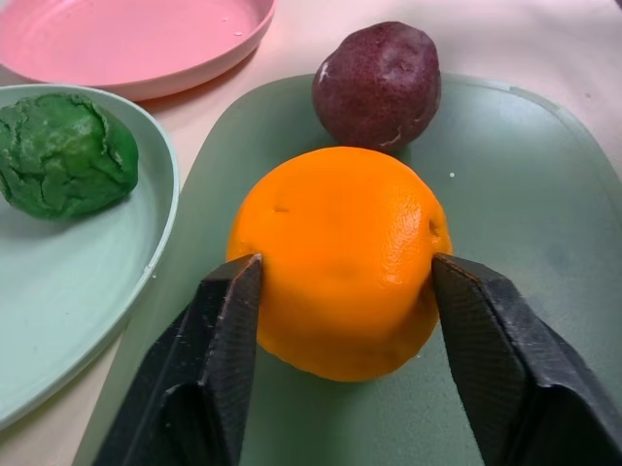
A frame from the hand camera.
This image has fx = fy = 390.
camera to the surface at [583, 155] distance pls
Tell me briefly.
Depth: 19.6cm.
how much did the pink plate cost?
Can't tell from the photo.
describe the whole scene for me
A dark two-finger gripper is closing around an orange fruit on a green board or tray. A dark purple-red roundish item sits just behind it, and a crinkled green ball rests on a pale green plate to the left. Part of a pink plate shows at the top left, all on a light surface.
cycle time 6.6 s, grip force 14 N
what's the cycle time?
6.6 s
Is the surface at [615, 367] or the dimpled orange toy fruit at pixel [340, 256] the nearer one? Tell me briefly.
It looks like the dimpled orange toy fruit at pixel [340, 256] is nearer.
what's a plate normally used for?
It's normally used for holding or serving food.
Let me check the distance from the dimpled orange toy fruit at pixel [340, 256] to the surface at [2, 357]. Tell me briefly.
Straight line: 14.1cm.
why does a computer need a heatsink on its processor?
It draws heat away from the chip so it doesn't overheat and slow down or shut off.
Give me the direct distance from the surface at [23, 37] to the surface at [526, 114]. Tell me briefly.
Around 33.7cm, point to point.
